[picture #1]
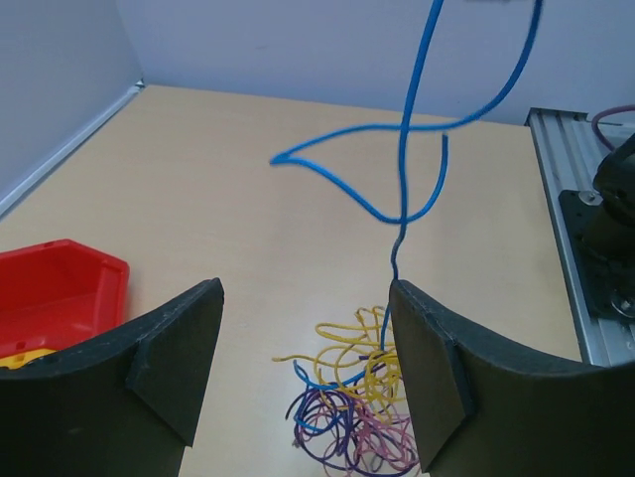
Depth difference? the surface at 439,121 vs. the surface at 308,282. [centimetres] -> 23.1
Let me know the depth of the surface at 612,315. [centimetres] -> 39.9
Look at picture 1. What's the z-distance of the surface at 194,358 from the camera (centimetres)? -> 12.0
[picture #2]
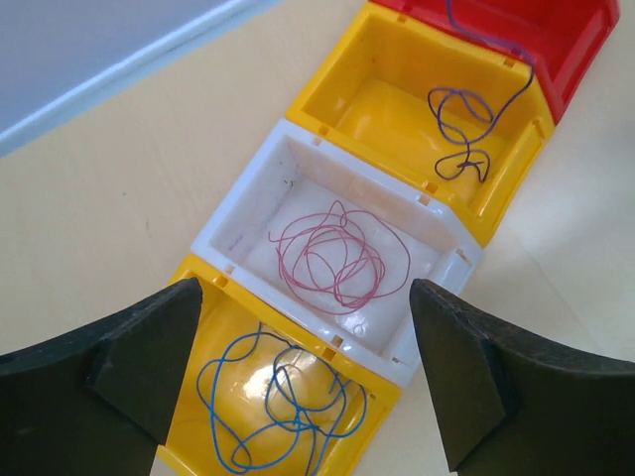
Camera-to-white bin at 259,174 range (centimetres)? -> 28.7
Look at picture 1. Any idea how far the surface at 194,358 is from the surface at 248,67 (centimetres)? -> 69.9
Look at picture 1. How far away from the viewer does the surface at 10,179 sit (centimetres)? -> 54.0
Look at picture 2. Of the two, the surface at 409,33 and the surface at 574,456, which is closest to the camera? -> surface at 574,456
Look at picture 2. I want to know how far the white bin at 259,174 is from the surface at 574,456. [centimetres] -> 25.6
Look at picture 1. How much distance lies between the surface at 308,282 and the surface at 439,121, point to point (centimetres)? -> 40.6
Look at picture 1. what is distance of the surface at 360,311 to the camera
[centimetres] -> 41.2
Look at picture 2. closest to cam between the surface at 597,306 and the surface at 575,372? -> surface at 575,372
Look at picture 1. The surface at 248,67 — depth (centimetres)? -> 71.2
